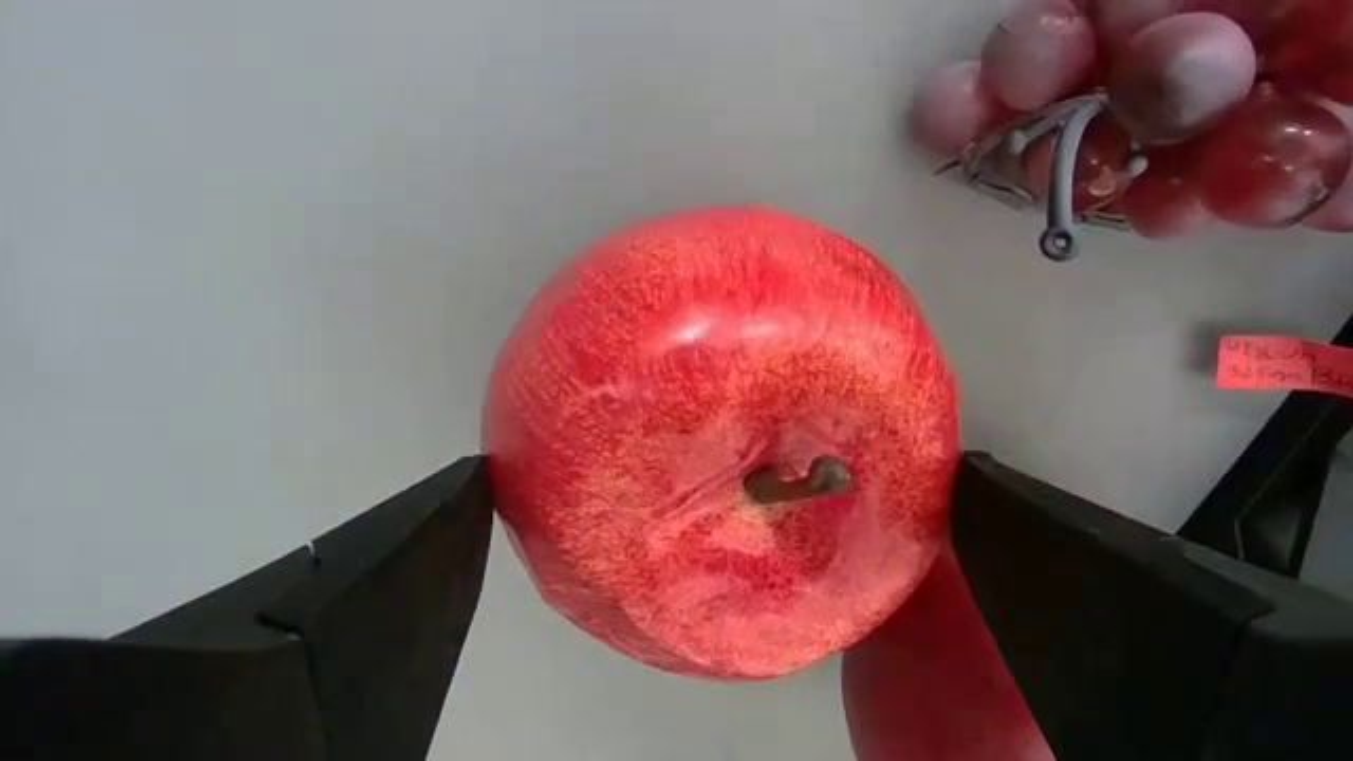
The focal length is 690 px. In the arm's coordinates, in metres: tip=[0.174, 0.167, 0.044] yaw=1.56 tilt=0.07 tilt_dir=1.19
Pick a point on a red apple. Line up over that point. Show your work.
Red apple: pixel (719, 432)
Where the gripper would land: (735, 494)
Error right in the image ≈ -0.004 m
Error up in the image ≈ 0.018 m
Image right, in the arm's axes = (cos(yaw), sin(yaw)) = (cos(1.56), sin(1.56)) = (0.011, 1.000)
Image up, in the arm's axes = (-sin(yaw), cos(yaw)) = (-1.000, 0.011)
Move = error right × image right + error up × image up = -0.004 × (0.011, 1.000) + 0.018 × (-1.000, 0.011) = (-0.018, -0.004) m
Target = tip + move = (0.174, 0.167) + (-0.018, -0.004) = (0.156, 0.163) m
Distance to move = √((-0.018)² + (-0.004)²) = 0.018 m
Lined up before the move (within 0.02 m)? 0.018 < 0.02, so yes
